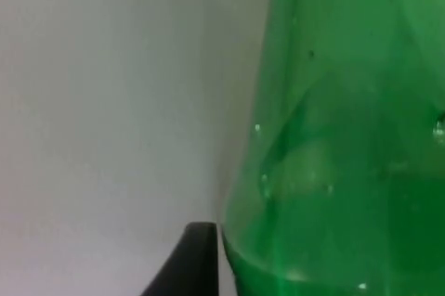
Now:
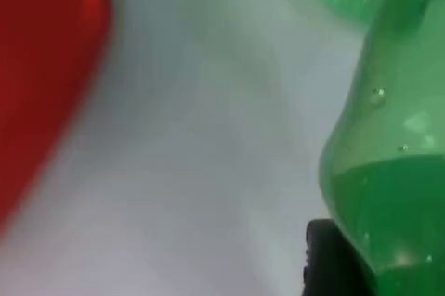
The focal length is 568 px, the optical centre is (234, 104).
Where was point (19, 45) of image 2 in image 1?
out of view
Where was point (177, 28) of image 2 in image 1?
out of view
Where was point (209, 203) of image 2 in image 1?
[146, 113]
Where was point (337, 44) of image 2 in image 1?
out of view
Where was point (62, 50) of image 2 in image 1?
out of view
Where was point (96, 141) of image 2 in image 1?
out of view
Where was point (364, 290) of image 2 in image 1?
on the gripper
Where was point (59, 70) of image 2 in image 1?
out of view
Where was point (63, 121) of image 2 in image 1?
out of view
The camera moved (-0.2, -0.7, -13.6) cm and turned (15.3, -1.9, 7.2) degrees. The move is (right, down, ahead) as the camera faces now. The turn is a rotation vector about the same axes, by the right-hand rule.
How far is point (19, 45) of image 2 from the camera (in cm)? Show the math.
Match in image 1: out of view, so can't triangulate
Depth ≈ 25.5 cm
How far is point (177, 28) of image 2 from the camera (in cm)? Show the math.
Match in image 1: out of view, so can't triangulate
Depth ≈ 25.6 cm
